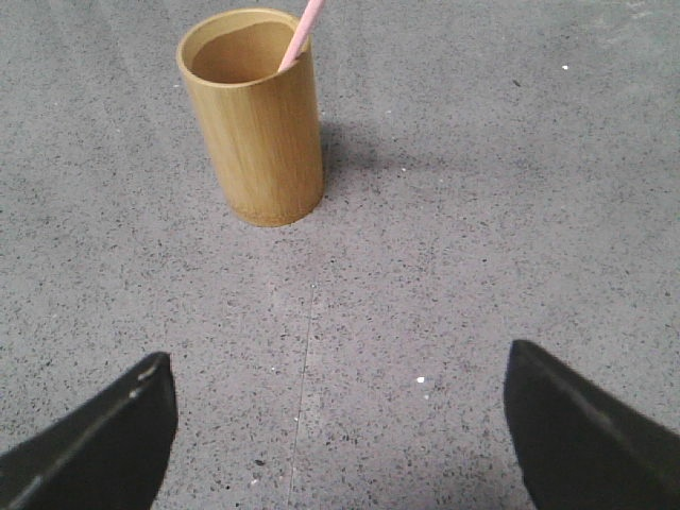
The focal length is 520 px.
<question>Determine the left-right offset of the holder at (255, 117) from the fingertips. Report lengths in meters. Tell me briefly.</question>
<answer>Should be 0.053 m left.</answer>
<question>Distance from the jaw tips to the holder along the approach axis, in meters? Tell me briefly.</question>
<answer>0.219 m in the pointing direction.</answer>
